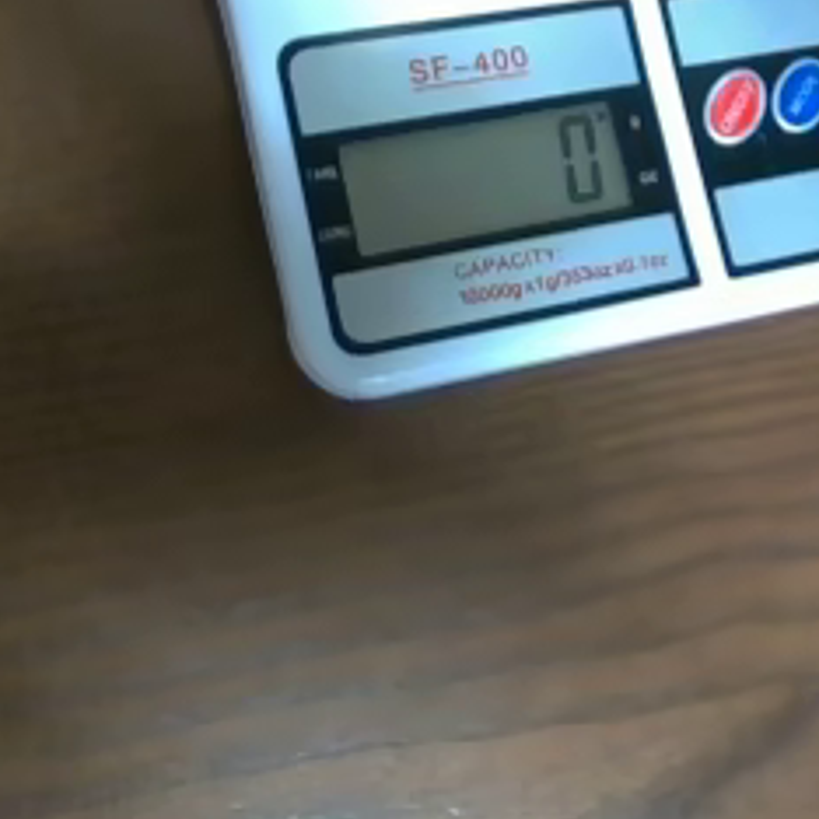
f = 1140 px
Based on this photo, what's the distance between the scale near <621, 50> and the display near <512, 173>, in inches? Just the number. 1.3
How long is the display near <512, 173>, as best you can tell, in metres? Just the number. 0.051
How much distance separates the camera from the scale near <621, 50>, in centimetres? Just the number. 21.0
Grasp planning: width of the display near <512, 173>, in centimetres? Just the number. 2.0
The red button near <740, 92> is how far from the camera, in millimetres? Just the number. 213
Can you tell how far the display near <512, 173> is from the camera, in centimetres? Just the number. 20.2
